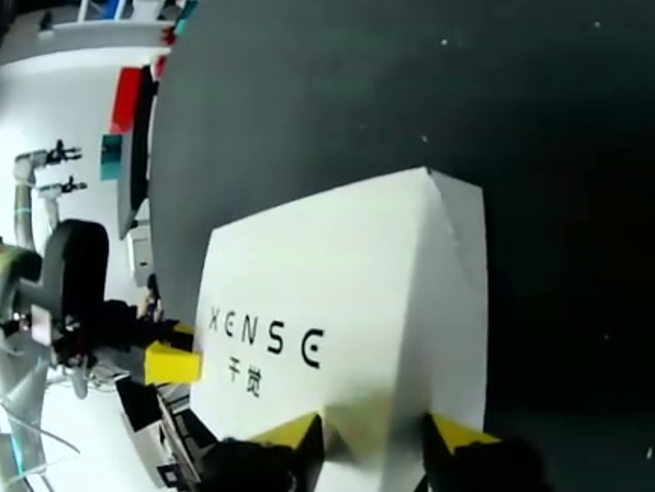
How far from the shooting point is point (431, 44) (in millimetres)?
134

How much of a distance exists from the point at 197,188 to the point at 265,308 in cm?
30.9

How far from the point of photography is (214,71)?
35.8 centimetres

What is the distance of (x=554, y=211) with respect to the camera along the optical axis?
10.0cm

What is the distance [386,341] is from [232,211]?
25.7 centimetres

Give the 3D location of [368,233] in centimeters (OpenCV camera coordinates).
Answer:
(1.4, -0.4, 10.9)

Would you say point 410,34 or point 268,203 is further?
point 268,203

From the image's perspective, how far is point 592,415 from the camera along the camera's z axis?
8.3 centimetres

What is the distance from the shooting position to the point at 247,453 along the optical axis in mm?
70

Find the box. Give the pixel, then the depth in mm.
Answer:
(347,286), 109 mm

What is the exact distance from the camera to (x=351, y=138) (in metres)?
0.181

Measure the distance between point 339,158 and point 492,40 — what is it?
112mm

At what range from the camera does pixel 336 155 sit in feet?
0.630

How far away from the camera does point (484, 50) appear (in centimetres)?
11.4

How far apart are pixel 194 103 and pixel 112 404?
10.793 feet

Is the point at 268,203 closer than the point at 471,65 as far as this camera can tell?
No

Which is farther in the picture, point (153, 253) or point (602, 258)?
point (153, 253)

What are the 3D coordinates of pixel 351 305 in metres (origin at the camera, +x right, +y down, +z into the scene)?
(0.008, 0.020, 0.106)
